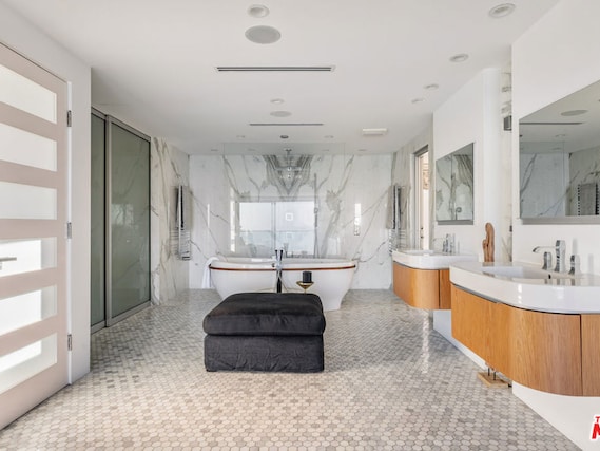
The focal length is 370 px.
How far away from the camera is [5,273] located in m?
2.18

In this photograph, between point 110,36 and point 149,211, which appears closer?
point 110,36

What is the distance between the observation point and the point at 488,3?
210 cm

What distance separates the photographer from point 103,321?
4254 mm

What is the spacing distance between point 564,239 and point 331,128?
10.7 ft

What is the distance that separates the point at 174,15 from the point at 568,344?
2725 mm

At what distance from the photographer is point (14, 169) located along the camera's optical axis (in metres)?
2.23

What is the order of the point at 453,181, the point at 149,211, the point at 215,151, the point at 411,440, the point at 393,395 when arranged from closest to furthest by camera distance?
the point at 411,440 < the point at 393,395 < the point at 453,181 < the point at 149,211 < the point at 215,151

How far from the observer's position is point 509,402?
2.39 metres

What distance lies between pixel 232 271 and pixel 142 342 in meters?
1.52

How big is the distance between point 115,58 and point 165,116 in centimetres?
152

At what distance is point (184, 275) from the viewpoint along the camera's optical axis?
657cm

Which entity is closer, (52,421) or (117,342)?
(52,421)

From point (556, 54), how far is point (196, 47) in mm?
2337

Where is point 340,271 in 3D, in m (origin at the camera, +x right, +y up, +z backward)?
(0.55, -0.63, -4.98)

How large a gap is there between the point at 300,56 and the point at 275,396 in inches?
97.9

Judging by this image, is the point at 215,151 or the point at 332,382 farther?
the point at 215,151

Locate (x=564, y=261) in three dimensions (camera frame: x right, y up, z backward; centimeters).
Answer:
(150, -20, -205)

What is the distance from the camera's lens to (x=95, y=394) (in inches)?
101

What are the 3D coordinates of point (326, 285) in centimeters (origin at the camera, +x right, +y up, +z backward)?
(36, -81, -495)

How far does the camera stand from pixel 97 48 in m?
2.67

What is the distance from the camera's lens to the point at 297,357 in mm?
2912

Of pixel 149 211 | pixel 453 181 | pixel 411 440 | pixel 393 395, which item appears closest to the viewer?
pixel 411 440
